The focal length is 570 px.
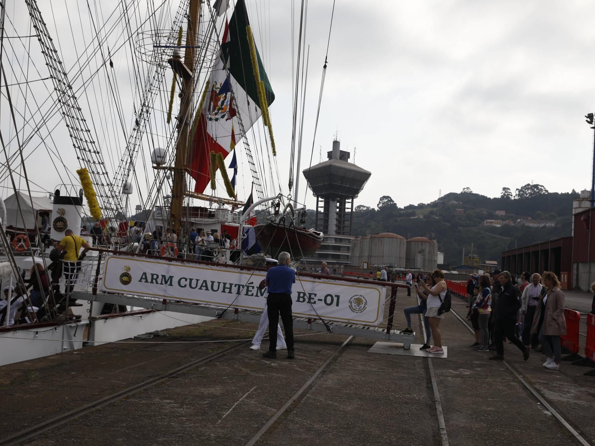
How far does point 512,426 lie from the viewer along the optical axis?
5.67 m

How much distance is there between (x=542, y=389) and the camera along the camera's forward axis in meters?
7.64

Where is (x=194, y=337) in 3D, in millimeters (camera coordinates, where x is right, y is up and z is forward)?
(-2118, -2365, 11744)

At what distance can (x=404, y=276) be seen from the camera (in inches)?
2320

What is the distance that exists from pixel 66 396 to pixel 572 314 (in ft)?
31.9

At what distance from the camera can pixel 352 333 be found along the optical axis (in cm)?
1097

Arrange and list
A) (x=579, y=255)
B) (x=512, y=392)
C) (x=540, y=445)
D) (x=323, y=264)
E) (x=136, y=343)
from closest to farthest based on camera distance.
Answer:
1. (x=540, y=445)
2. (x=512, y=392)
3. (x=136, y=343)
4. (x=323, y=264)
5. (x=579, y=255)

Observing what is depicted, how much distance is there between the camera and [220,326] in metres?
14.1

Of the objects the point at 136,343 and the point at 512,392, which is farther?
the point at 136,343

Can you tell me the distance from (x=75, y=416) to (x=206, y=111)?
25.4m

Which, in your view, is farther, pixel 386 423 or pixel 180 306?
pixel 180 306

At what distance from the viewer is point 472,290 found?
19184 mm

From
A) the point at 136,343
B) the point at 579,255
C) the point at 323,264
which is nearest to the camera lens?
the point at 136,343

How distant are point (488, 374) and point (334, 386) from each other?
2.85 m

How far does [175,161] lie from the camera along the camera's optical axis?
66.4 feet

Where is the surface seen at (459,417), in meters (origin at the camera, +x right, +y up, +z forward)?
(1.69, -2.03, 5.93)

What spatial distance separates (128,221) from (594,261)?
40.8 metres

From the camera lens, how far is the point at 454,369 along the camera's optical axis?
8910 mm

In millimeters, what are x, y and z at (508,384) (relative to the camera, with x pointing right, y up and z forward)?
(2932, -2248, 7873)

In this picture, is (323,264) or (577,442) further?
(323,264)

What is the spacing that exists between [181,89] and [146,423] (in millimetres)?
17661

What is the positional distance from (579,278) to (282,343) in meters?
48.0

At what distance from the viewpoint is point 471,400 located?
6.77 meters
